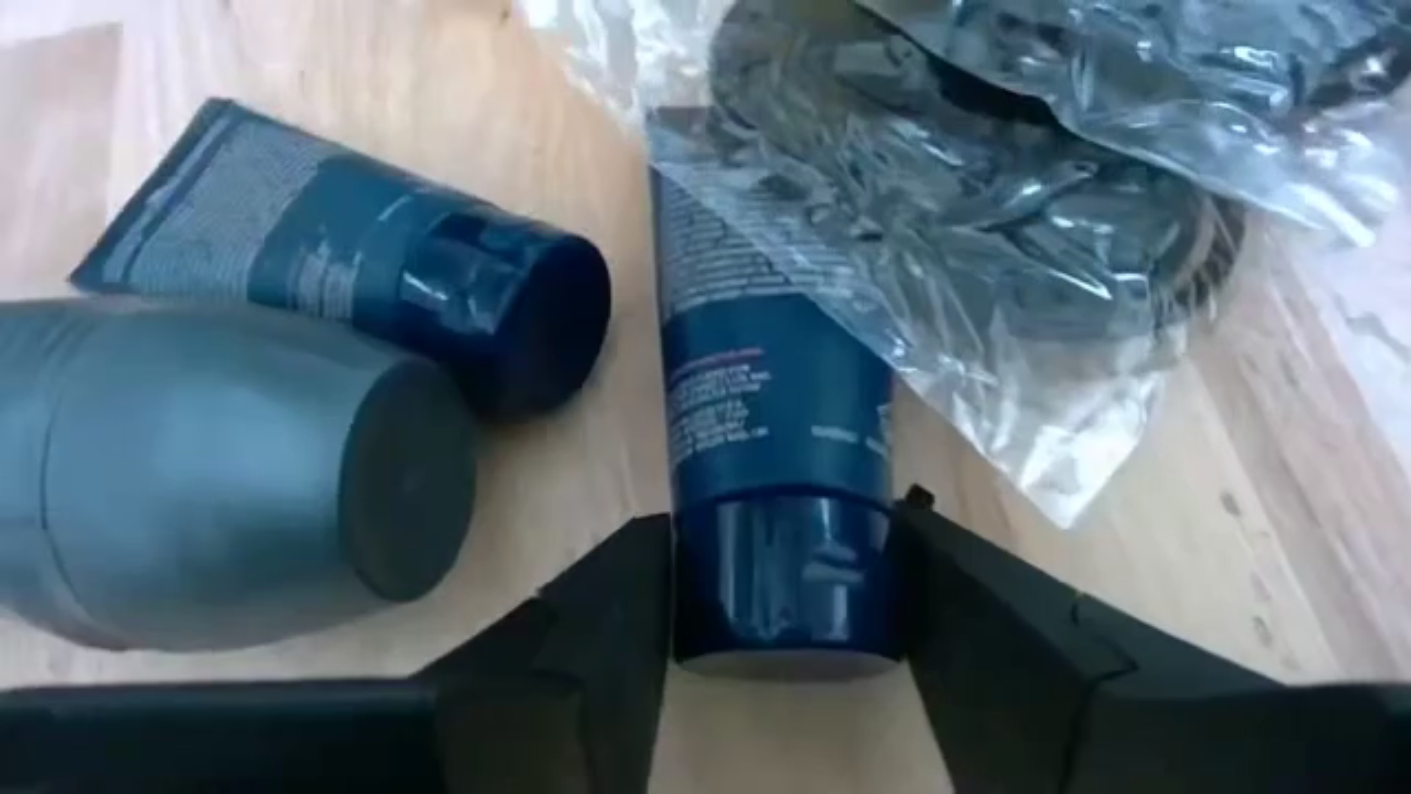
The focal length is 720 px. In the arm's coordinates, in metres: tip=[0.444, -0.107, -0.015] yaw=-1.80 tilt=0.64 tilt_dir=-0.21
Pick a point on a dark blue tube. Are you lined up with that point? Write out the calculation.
Dark blue tube: at (777, 384)
Where the gripper would land if lowered vertically: (777, 529)
Gap right in the picture ≈ -0.001 m
Gap up in the picture ≈ 0.016 m
Picture right, in the arm's axes = (cos(yaw), sin(yaw)) = (cos(-1.80), sin(-1.80)) = (-0.227, -0.974)
Picture up, in the arm's axes = (-sin(yaw), cos(yaw)) = (0.974, -0.227)
Move = gap right × picture right + gap up × picture up = -0.001 × (-0.227, -0.974) + 0.016 × (0.974, -0.227) = (0.016, -0.003) m
Goal = tip + move = (0.444, -0.107) + (0.016, -0.003) = (0.460, -0.110) m
Distance to move = √(0.016² + (-0.003)²) = 0.016 m
Lined up (within 0.02 m)? 0.016 < 0.02, so yes
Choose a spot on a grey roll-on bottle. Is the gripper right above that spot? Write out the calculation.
Grey roll-on bottle: at (237, 464)
Where the gripper would land if lowered vertically: (777, 529)
Gap right in the picture ≈ -0.066 m
Gap up in the picture ≈ 0.004 m
Picture right, in the arm's axes = (cos(yaw), sin(yaw)) = (cos(-1.80), sin(-1.80)) = (-0.227, -0.974)
Picture up, in the arm's axes = (-sin(yaw), cos(yaw)) = (0.974, -0.227)
Move = gap right × picture right + gap up × picture up = -0.066 × (-0.227, -0.974) + 0.004 × (0.974, -0.227) = (0.019, 0.063) m
Goal = tip + move = (0.444, -0.107) + (0.019, 0.063) = (0.463, -0.044) m
Distance to move = √(0.019² + 0.063²) = 0.066 m
Lined up (within 0.02 m)? 0.066 ≥ 0.02, so no
